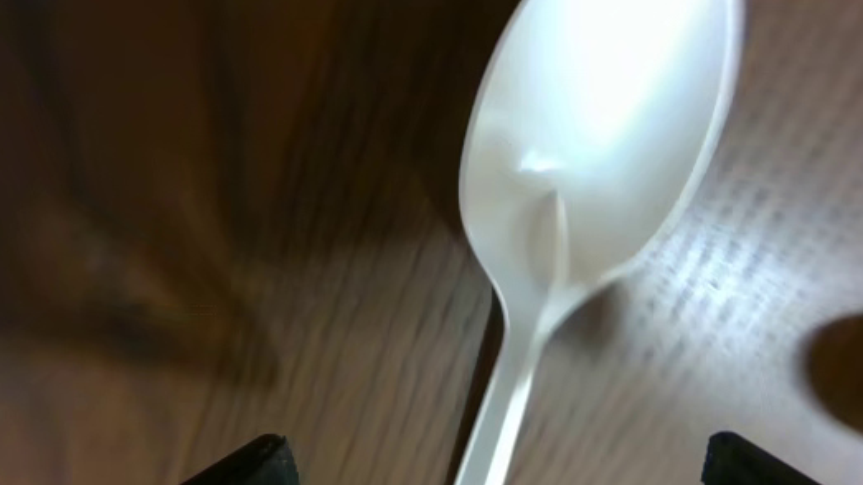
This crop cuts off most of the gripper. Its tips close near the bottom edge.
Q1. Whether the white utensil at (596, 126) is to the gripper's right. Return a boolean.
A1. True

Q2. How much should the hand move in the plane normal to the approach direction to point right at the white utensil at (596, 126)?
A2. Right 1.8 cm, up 5.7 cm

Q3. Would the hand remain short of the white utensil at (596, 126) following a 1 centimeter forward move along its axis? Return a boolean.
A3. True

